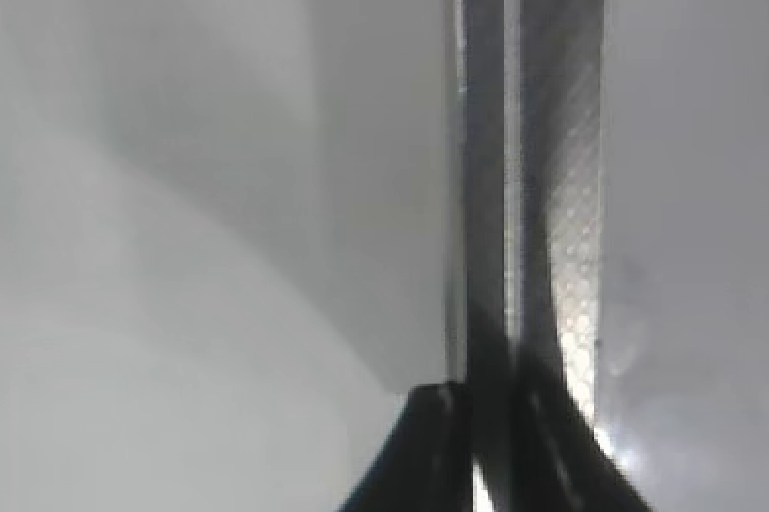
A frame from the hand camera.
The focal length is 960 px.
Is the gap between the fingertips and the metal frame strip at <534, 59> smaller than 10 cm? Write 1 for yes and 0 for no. 1
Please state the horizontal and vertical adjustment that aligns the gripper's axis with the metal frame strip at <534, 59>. right by 0.4 cm / up by 5.1 cm
